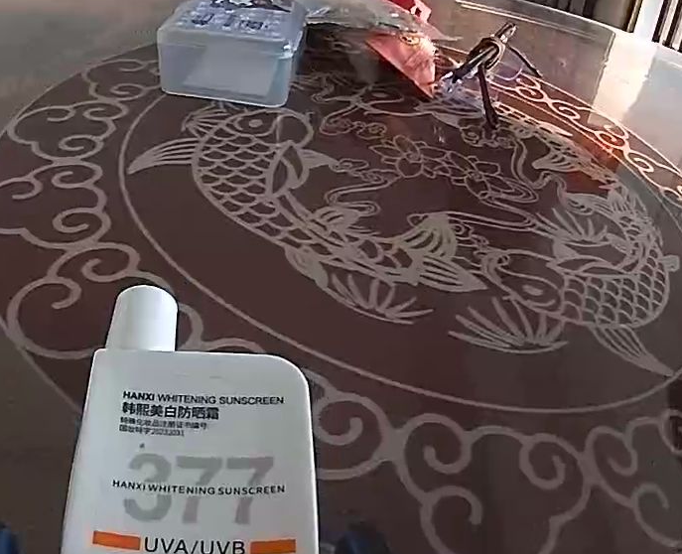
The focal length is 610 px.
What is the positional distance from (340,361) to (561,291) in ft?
0.307

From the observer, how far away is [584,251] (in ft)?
0.758

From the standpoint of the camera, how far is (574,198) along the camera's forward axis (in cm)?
26.2

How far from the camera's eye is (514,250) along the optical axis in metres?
0.219

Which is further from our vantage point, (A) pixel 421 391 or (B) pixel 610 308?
(B) pixel 610 308

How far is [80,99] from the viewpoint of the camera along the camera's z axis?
25.0cm

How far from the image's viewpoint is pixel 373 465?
0.141 m

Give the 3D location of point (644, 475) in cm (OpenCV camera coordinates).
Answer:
(9.2, 5.1, 15.6)

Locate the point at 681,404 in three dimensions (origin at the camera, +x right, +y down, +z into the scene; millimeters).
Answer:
(118, 36, 182)

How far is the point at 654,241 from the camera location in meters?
0.254

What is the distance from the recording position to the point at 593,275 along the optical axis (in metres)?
0.221

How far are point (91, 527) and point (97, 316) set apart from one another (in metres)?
0.074

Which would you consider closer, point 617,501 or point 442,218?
point 617,501

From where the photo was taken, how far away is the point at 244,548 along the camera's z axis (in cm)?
10.1

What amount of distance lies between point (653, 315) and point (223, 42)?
20.2 centimetres

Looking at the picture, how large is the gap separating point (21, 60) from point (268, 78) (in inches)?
5.50

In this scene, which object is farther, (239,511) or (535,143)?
(535,143)

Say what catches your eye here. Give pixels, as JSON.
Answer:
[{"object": "dark patterned glass-topped table", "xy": [484, 484]}]
